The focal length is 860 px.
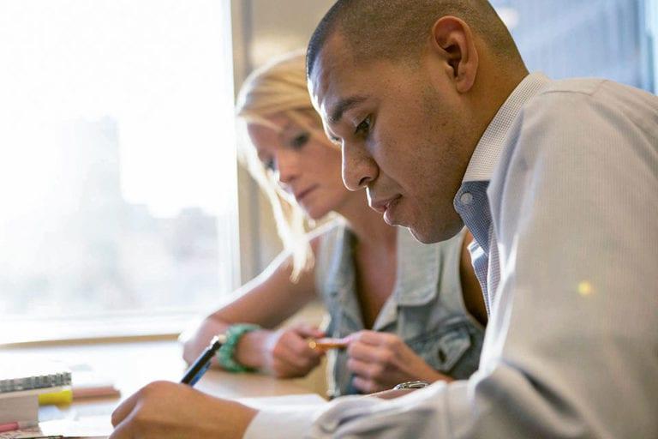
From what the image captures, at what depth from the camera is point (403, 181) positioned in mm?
924

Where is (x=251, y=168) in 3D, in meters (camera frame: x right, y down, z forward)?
(-0.21, -0.14, 2.30)

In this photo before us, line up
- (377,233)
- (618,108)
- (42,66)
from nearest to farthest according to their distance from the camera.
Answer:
1. (618,108)
2. (377,233)
3. (42,66)

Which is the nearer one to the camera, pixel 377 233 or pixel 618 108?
pixel 618 108

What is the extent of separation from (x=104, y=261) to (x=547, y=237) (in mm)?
2323

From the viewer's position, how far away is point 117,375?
6.24 feet

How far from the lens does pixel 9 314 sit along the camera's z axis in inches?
108

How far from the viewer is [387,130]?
35.1 inches

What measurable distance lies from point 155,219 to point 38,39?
2.18 feet

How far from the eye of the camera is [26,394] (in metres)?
1.17

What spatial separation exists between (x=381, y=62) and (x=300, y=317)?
1.75 meters

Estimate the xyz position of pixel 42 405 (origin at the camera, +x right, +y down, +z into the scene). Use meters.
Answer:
(-0.48, 0.31, 1.45)

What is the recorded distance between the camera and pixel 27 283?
275 cm

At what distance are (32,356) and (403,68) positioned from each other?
5.52ft

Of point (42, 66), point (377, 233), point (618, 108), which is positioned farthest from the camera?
point (42, 66)

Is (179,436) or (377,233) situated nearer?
(179,436)

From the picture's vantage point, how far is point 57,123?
2.72 m

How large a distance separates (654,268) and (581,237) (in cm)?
6

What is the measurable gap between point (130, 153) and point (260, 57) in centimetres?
53

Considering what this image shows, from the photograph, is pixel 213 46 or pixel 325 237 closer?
pixel 325 237

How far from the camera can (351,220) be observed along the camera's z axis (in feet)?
6.63

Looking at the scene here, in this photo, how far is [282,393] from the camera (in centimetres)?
157

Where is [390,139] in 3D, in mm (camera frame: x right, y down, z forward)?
(63, -83, 894)
